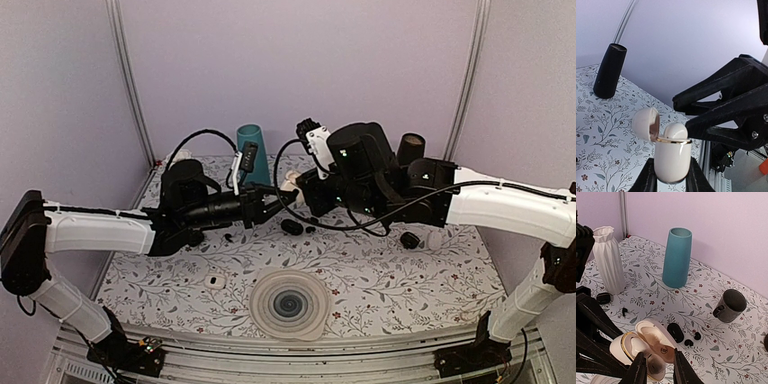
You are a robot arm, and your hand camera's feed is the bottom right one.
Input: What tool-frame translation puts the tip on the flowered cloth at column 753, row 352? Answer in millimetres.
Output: 327 mm to the right, 263 mm down, 160 mm forward
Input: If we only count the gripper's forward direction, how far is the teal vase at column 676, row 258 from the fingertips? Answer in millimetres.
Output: approximately 357 mm
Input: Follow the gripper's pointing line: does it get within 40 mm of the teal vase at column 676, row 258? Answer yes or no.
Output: no
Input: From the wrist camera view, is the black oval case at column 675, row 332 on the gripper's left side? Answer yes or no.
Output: no
